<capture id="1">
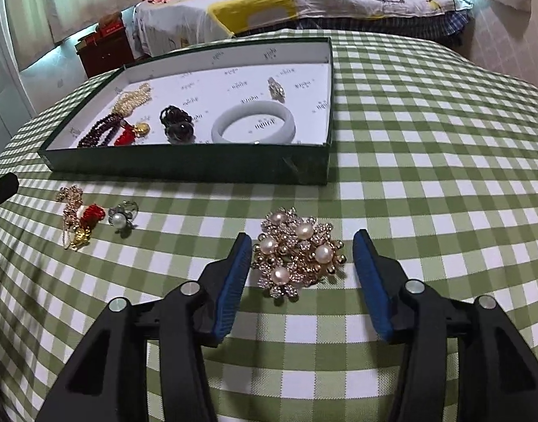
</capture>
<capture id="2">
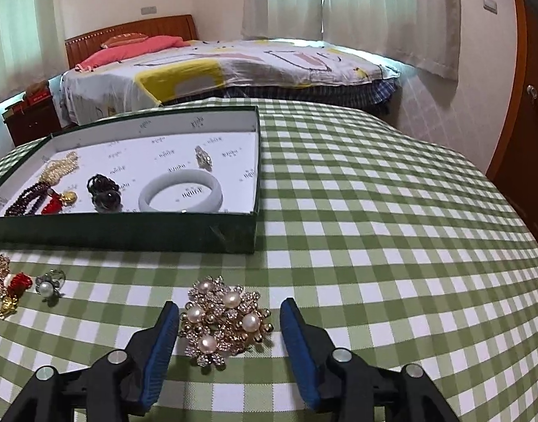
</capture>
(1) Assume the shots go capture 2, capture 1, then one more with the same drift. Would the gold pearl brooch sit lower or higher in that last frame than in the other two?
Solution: higher
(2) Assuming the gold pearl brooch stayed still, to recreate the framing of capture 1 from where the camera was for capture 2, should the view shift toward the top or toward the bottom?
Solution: toward the bottom
